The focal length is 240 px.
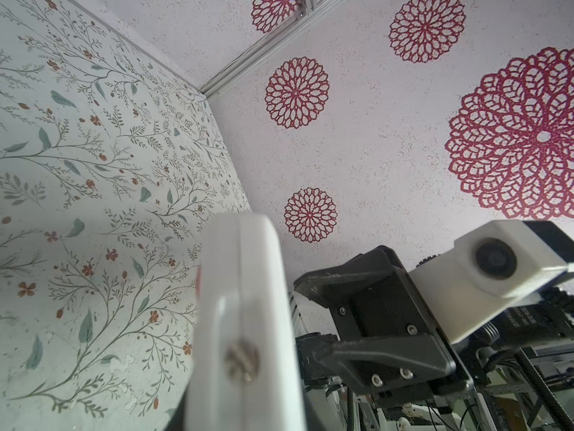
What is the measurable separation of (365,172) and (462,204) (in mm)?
255

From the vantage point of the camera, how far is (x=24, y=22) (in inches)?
10.58

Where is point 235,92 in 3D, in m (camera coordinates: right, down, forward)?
(-0.191, -0.416, 0.848)

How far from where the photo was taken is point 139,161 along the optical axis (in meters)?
0.382

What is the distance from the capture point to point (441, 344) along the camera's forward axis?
18.1 cm

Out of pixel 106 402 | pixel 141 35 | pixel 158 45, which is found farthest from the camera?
pixel 158 45

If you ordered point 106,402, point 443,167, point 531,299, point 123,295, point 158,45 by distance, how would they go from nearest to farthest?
point 531,299, point 106,402, point 123,295, point 158,45, point 443,167

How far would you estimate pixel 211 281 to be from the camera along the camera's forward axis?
6.4 centimetres

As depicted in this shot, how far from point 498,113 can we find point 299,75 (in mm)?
525

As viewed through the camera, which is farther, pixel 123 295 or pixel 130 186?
pixel 130 186

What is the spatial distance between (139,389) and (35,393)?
0.343ft

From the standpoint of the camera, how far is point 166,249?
1.210ft

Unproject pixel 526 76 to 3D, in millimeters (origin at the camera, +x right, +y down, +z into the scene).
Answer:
(560, -310, 683)

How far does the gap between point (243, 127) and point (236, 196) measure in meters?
0.273

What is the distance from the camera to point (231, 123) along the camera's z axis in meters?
0.860

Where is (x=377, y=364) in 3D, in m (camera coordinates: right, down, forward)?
(0.062, 0.098, 0.184)

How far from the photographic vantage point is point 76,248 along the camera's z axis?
0.781ft

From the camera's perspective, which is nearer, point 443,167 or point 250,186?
point 443,167

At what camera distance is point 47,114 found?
257mm

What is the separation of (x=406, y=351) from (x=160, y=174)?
1.422 ft

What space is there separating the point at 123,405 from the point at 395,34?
953 millimetres

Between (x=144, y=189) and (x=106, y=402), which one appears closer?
(x=106, y=402)

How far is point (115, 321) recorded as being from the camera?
253 mm
